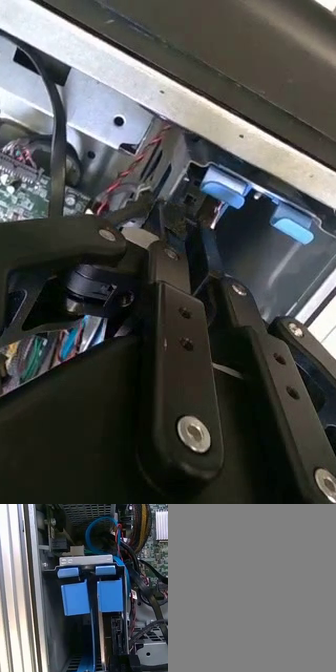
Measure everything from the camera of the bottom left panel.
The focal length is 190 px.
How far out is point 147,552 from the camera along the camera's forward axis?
0.944 feet

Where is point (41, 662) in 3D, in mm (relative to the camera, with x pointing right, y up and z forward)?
(-34, -60, 156)

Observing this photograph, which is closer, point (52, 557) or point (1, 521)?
point (52, 557)

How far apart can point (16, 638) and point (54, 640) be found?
0.165 m

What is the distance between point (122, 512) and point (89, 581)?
16.6 cm

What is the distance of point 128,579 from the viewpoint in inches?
7.83

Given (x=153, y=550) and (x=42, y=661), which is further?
(x=153, y=550)

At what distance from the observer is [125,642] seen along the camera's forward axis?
0.169 m

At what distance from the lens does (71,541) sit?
0.757ft

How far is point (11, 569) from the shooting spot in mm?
333

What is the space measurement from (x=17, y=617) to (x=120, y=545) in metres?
0.212

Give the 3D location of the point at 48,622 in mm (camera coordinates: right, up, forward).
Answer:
(-31, -31, 177)

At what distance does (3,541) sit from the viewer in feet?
1.096

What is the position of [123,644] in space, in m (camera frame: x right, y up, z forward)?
(0.036, -0.051, 0.169)

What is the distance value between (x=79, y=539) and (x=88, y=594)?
0.114 meters

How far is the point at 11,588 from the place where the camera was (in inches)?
13.10

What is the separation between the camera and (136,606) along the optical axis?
0.991 feet

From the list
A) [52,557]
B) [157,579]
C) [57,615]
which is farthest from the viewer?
[157,579]

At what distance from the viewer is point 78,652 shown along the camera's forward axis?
10.32 inches

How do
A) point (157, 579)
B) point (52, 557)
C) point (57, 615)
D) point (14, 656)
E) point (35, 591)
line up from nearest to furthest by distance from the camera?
point (35, 591) → point (52, 557) → point (57, 615) → point (157, 579) → point (14, 656)

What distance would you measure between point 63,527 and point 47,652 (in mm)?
119

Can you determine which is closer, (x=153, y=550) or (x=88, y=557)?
(x=88, y=557)

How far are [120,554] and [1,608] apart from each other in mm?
227
